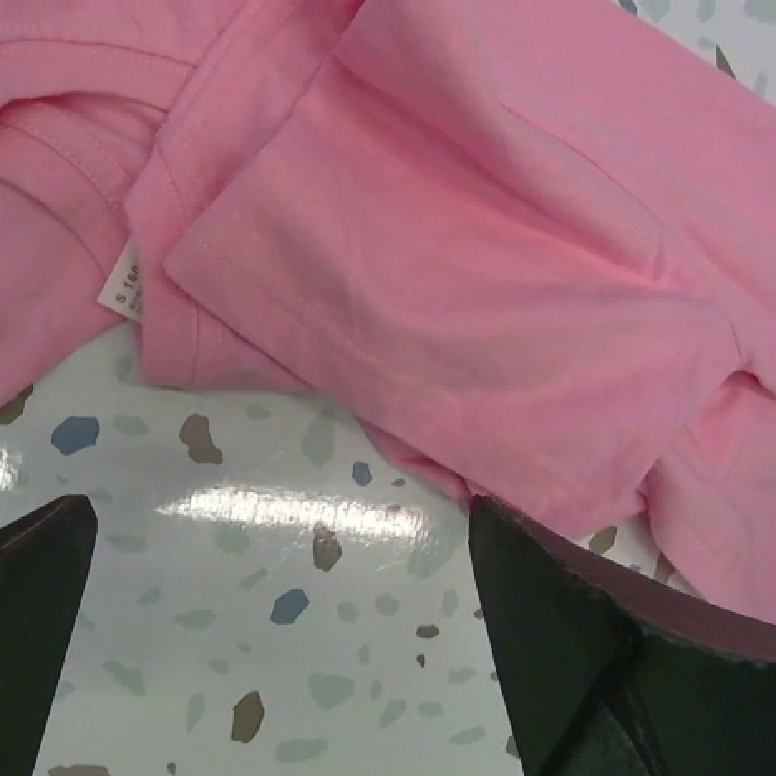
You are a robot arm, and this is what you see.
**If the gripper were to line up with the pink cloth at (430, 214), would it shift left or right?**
right

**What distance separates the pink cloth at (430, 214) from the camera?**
around 222 mm

